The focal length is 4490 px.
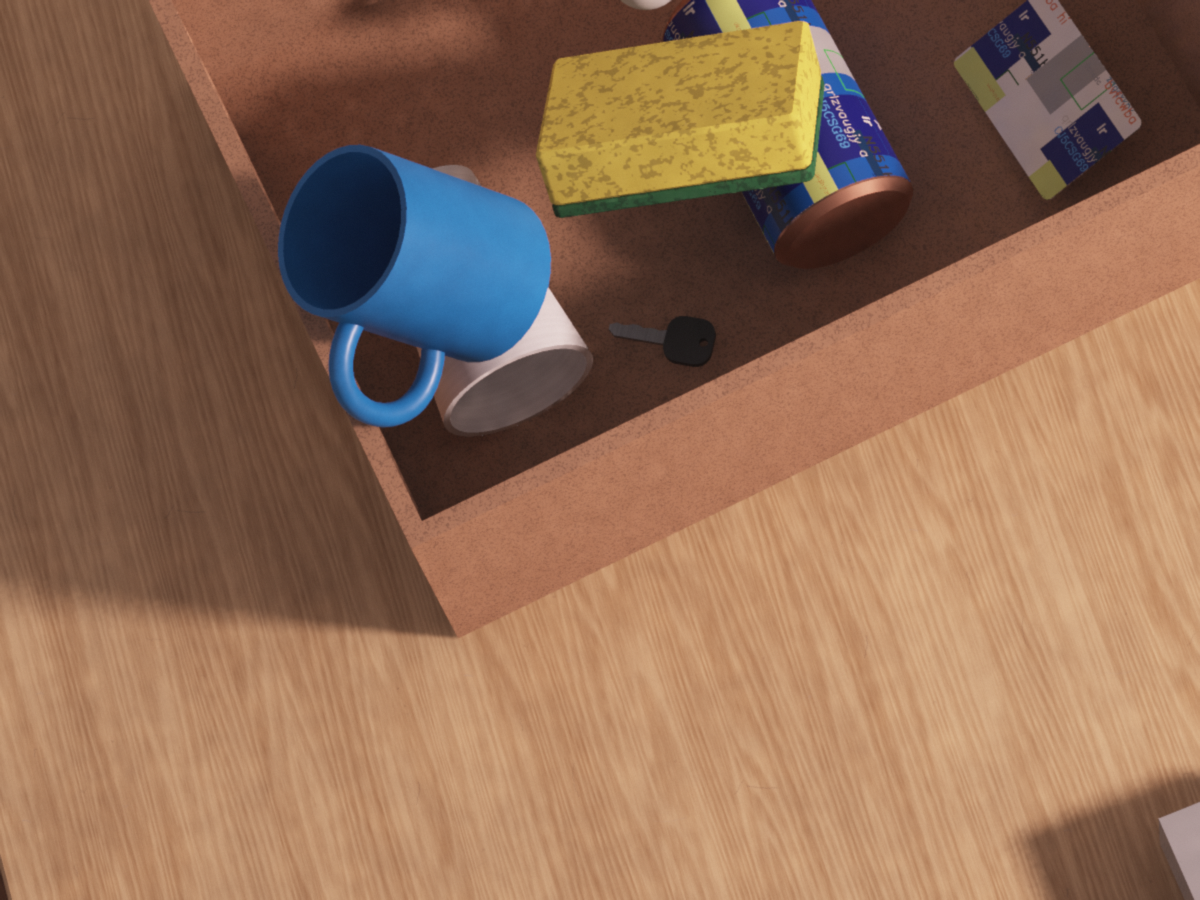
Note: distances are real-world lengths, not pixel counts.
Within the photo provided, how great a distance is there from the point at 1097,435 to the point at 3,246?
0.498 m

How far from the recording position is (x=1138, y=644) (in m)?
1.886

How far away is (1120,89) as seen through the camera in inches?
77.57

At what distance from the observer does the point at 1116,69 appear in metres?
1.974

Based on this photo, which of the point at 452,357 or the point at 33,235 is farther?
the point at 33,235

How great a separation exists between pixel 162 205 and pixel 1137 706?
1.617 ft

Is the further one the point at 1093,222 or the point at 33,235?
the point at 33,235

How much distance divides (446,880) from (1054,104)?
0.427m

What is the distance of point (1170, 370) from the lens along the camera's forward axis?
6.318 feet

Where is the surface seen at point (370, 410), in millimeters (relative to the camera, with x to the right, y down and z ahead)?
(-93, -16, 1824)

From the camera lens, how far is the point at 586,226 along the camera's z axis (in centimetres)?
198.1

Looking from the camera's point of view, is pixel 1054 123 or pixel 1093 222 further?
pixel 1054 123

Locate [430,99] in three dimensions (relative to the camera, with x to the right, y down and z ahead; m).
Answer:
(-0.076, -0.157, 2.012)

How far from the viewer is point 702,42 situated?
1.906 meters

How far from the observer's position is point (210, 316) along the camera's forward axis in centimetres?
199.3

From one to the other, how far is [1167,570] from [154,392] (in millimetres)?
451

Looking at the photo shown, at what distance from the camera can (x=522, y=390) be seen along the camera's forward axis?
1953 mm
